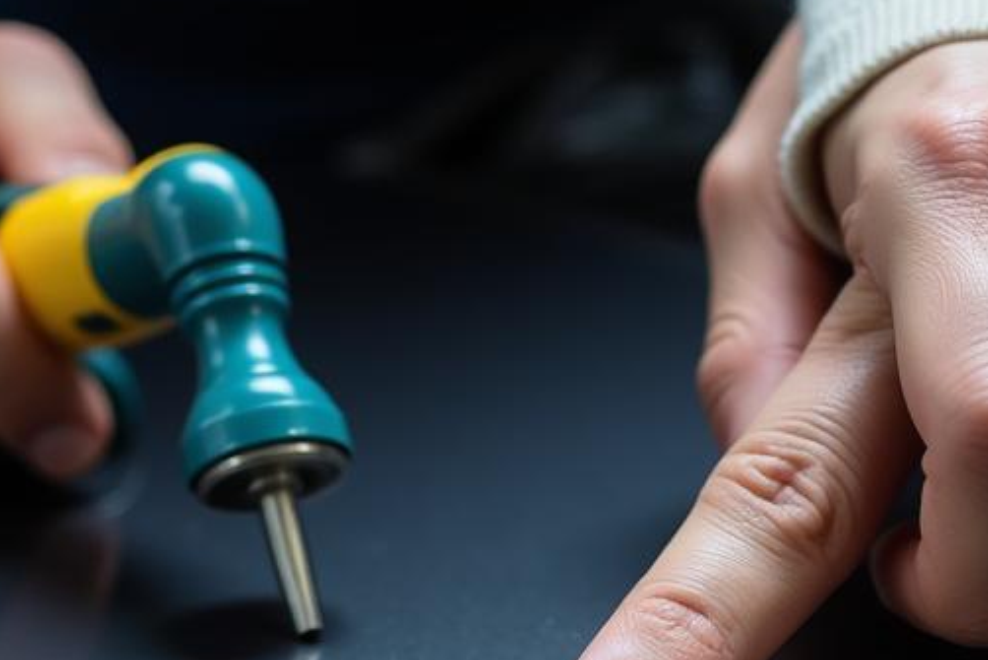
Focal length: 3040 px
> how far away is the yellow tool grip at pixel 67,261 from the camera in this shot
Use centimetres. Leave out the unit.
52.3
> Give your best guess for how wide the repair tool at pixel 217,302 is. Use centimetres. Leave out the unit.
3.6
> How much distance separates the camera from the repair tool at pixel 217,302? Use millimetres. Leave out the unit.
495
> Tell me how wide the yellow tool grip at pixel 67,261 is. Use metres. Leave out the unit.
0.030
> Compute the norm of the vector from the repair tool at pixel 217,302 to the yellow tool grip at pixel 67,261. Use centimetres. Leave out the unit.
4.2
